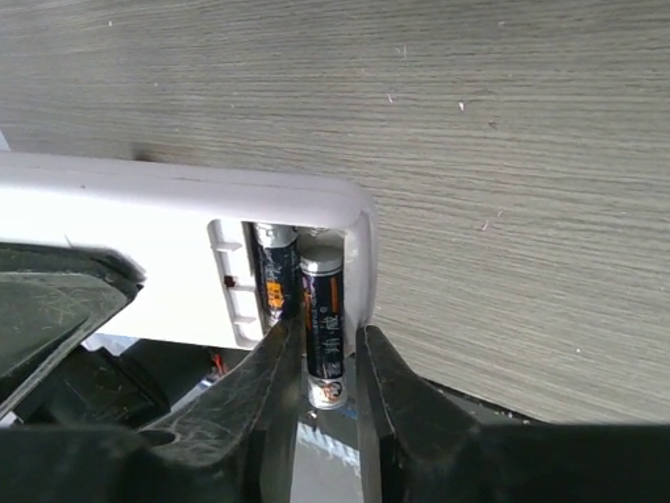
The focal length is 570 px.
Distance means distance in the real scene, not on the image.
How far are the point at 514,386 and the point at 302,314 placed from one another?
0.655ft

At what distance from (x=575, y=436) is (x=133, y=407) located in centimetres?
43.4

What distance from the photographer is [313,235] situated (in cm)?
12.7

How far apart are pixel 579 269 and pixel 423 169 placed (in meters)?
0.081

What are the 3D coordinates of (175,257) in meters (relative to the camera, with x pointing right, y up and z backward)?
(-0.036, -0.001, -0.128)

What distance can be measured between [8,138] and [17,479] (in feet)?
2.021

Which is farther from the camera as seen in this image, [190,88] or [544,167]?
[190,88]

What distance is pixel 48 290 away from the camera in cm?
13.3

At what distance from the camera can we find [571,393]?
0.909 feet

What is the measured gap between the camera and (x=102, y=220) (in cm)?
12.3

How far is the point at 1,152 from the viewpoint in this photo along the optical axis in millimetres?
127

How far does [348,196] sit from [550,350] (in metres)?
0.191

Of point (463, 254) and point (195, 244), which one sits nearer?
point (195, 244)

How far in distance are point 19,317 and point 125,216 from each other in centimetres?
4.6

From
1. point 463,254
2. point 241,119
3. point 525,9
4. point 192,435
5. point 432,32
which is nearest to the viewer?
point 192,435

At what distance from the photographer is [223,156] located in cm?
35.3

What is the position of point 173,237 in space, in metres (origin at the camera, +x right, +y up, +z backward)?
(-0.035, 0.003, -0.124)

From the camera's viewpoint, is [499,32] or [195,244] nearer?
[195,244]

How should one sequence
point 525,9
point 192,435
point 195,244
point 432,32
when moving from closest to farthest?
point 192,435 → point 195,244 → point 525,9 → point 432,32

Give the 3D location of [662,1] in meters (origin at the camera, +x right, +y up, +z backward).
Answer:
(0.099, 0.075, -0.171)

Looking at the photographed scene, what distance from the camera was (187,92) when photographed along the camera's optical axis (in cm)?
34.2

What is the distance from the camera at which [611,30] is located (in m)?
0.184

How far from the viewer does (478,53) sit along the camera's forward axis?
21.6cm
